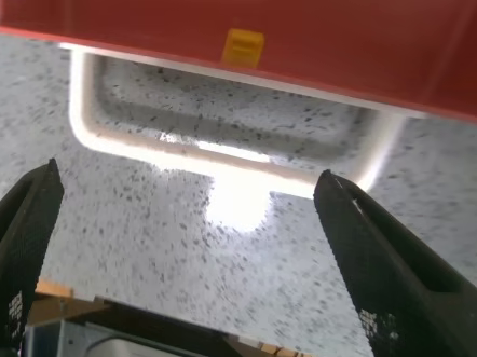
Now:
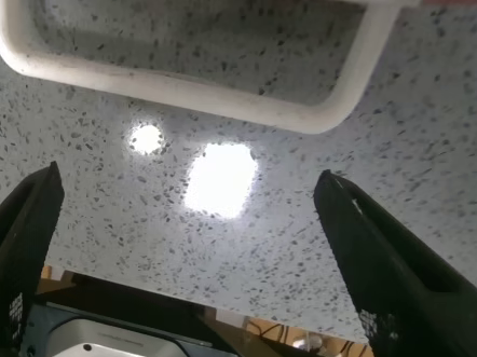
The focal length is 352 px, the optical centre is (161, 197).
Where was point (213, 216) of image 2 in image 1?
[245, 258]
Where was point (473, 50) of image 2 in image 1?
[475, 129]
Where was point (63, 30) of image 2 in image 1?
[121, 104]
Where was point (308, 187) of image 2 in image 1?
hidden
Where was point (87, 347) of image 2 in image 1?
out of view
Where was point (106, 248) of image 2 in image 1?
[148, 282]
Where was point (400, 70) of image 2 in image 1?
[412, 144]
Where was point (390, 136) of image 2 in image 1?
[403, 197]
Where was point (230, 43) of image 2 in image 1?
[264, 119]
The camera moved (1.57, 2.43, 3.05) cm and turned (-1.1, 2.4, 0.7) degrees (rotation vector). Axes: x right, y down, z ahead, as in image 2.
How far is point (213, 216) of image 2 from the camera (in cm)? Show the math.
Match in image 1: (245, 258)
Lens distortion: small
Without the rotation = (245, 258) rotated by (1.1, -2.4, -0.7) degrees = (230, 250)
Parallax in y = 250 - 216 = 34 px
Pixels from centre = 250 - 197 = 53 px
Depth = (focal length * move down - pixels from centre * move ahead) / parallax = (352 * 2.43 - 53 * 3.05) / 34 = (855.36 - 161.65) / 34 = 693.71 / 34 = 20.4 cm
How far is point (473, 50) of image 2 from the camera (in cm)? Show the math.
Match in image 1: (475, 129)
Lens distortion: too large to triangulate
Depth: about 14.9 cm
